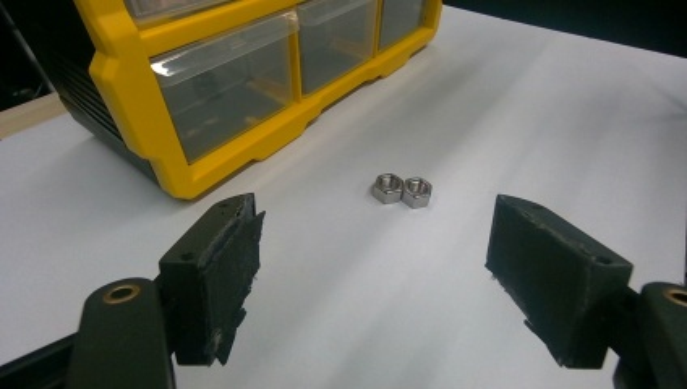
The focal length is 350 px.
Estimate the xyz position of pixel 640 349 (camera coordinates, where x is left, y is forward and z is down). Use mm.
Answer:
(-52, 62, 27)

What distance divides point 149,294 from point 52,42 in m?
0.24

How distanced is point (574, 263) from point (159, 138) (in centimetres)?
21.7

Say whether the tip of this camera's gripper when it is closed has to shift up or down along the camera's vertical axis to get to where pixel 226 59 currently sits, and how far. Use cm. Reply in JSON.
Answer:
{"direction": "up", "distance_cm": 9.4}

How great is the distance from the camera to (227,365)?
0.604 feet

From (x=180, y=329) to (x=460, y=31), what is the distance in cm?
54.5

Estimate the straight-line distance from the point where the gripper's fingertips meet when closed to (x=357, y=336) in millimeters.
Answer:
111

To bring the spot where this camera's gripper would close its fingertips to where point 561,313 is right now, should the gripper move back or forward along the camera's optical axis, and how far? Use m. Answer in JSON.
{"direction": "back", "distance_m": 0.039}

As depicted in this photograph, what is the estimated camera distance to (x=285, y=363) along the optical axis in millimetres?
186

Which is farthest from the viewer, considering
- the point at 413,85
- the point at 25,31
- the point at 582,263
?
the point at 413,85

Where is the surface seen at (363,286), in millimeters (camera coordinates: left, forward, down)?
(-13, 220, 57)

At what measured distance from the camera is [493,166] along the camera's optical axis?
0.30 metres

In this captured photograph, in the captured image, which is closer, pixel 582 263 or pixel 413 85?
pixel 582 263

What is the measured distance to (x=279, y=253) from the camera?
0.769 feet

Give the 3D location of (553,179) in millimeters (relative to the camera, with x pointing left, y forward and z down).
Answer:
(-175, 293, -13)

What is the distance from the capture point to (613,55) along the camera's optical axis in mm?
460

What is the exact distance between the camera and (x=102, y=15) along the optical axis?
0.533 ft

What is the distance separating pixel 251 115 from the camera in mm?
282

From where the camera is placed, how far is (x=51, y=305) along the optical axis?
0.20 m

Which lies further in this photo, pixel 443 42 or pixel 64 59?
pixel 443 42

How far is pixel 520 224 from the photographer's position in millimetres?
87

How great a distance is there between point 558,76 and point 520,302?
1.397 feet

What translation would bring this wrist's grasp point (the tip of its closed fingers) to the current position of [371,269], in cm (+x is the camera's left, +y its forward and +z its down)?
(-0.9, 11.4, 4.1)

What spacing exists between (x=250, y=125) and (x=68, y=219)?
146 mm

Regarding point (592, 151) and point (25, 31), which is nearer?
point (25, 31)

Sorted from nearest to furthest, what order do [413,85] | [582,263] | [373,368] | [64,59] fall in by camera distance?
[582,263]
[373,368]
[64,59]
[413,85]

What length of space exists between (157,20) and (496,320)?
255 millimetres
